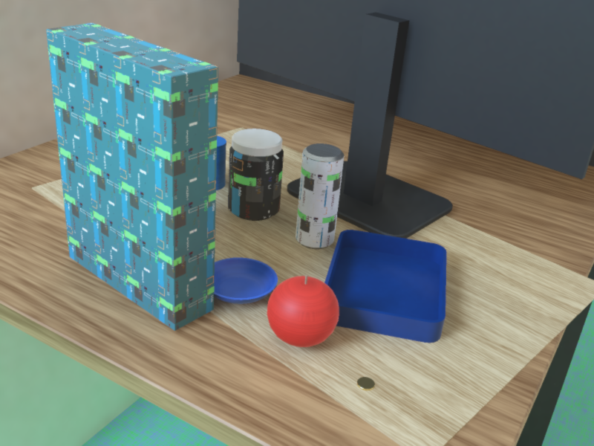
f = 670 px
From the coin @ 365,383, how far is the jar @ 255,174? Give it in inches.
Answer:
14 in
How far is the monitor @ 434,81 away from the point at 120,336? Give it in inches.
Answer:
20 in
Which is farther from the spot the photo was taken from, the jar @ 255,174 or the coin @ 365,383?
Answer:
the jar
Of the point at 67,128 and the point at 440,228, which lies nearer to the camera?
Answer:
the point at 67,128
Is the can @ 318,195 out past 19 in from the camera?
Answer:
yes
